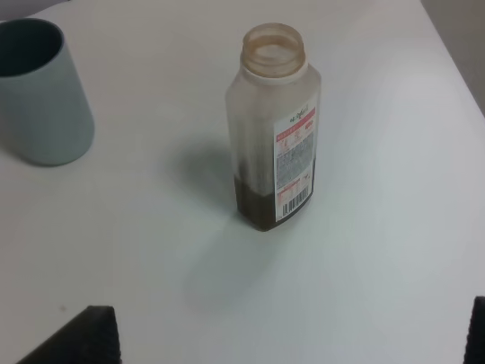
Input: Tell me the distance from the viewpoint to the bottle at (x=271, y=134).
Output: It's 33.9 cm away.
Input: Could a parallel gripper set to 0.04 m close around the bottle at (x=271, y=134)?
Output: nope
